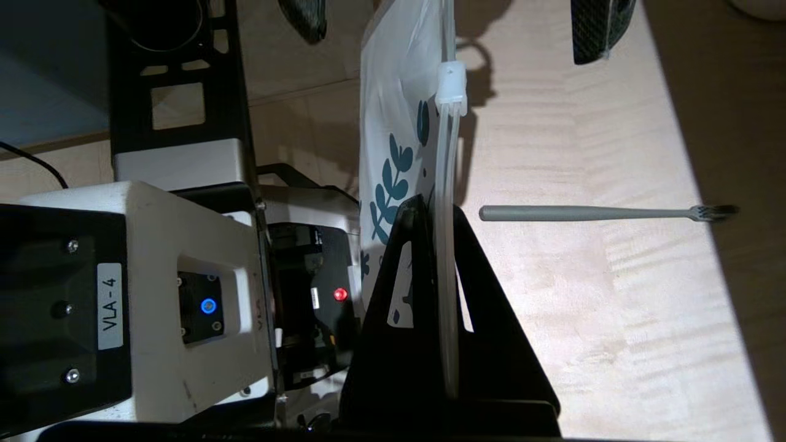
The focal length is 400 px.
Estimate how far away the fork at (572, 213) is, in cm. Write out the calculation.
True span: about 17.8 cm
Endpoints: (479, 213), (735, 213)
Apparent span = 735 - 479 = 256 px
Distance from the camera = focal length * true span / apparent span = 400 * 17.8 / 256 = 27.8 cm
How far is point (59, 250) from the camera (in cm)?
18.6
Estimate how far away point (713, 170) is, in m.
0.290
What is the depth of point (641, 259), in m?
0.280
